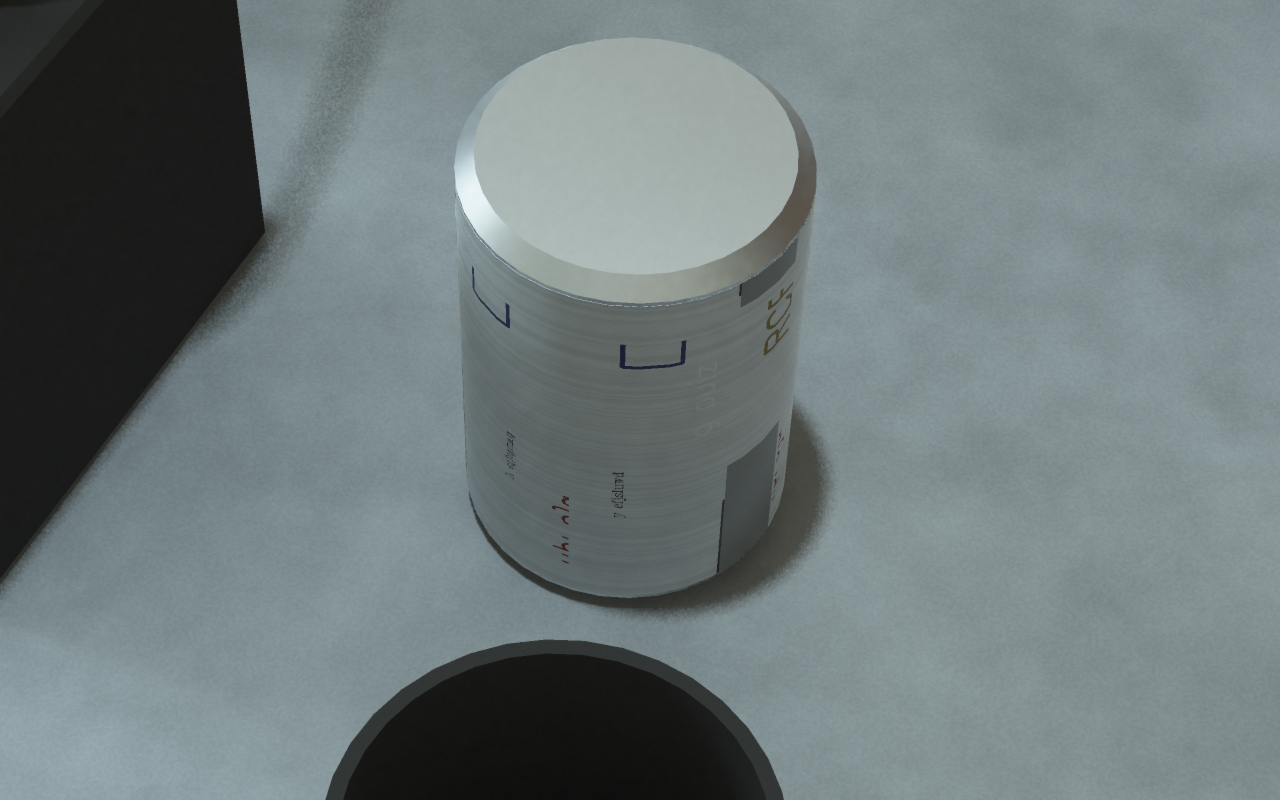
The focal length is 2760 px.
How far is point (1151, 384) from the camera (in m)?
0.668
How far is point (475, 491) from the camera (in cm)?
62.7
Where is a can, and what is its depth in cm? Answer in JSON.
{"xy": [630, 310], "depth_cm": 54.2}
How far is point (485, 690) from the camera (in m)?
0.497
